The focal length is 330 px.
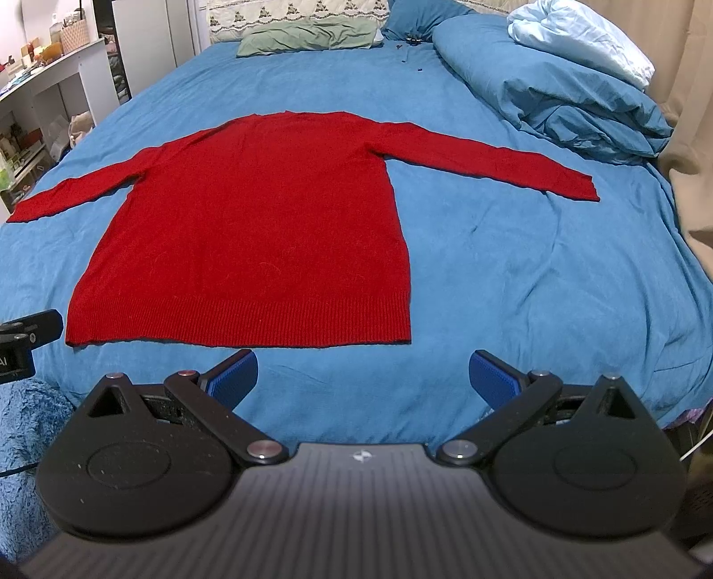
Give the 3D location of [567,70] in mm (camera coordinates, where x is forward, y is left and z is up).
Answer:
(528, -467, 488)

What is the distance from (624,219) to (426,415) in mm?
521

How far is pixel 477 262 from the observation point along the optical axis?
14.98 inches

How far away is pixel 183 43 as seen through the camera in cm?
118.7

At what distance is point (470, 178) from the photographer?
1.580 feet

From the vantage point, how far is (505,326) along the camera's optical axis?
33.0cm

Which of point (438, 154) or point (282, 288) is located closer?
point (282, 288)

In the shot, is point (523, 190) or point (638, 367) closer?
point (638, 367)

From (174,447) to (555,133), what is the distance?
79.1 centimetres

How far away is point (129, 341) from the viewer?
11.76 inches

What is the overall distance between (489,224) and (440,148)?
0.613ft

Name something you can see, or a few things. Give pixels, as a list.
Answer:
- fluffy blue rug (27, 446)

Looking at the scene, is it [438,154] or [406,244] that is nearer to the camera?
[406,244]

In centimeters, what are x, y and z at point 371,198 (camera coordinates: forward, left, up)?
(44.5, -1.4, 11.8)

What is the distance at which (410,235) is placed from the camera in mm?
405

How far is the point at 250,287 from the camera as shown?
0.35 metres

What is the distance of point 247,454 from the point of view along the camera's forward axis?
57 millimetres

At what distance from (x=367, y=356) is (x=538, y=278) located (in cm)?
23.4
